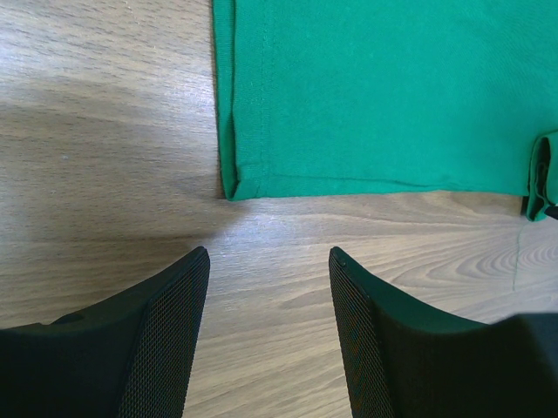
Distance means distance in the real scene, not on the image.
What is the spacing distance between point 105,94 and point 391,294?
121 millimetres

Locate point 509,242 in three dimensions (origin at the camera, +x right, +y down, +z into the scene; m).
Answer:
(0.247, 0.031, 0.365)

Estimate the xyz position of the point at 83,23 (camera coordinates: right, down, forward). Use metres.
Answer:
(-0.069, -0.066, 0.117)

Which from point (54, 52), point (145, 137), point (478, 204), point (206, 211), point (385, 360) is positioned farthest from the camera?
point (478, 204)

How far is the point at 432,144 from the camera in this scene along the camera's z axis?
0.787 ft

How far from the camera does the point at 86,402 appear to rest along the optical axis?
6.2 centimetres

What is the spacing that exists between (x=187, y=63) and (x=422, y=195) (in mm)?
189

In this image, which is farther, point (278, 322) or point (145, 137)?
point (278, 322)

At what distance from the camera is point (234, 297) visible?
0.594 feet

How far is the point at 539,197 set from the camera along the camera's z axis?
1.165 feet

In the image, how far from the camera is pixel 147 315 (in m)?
0.083

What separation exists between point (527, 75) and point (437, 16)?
5.50 inches

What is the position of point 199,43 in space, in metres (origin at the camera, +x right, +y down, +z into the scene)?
(-0.034, -0.070, 0.139)

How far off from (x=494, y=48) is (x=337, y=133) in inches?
6.51

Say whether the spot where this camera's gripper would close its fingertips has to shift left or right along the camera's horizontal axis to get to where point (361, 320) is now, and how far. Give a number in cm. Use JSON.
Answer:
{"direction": "right", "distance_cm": 2.7}

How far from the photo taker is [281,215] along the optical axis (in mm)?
185

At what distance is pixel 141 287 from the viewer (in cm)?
9.8

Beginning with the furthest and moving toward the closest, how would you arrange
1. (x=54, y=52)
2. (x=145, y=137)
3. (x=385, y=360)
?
(x=145, y=137)
(x=54, y=52)
(x=385, y=360)

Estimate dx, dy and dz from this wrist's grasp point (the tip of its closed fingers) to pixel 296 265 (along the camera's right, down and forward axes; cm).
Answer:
(1.5, 1.4, 5.1)

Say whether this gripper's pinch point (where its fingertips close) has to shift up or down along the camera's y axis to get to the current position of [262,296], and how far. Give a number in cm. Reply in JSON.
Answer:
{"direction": "down", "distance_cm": 3.0}

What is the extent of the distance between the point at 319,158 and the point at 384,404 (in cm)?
13.4

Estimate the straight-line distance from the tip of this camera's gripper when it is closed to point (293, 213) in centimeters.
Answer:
4.5

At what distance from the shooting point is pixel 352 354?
0.102m

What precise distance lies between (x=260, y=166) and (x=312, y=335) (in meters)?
0.122

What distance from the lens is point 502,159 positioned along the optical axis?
0.993 ft

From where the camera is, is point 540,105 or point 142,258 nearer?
point 142,258

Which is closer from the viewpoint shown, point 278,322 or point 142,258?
point 142,258
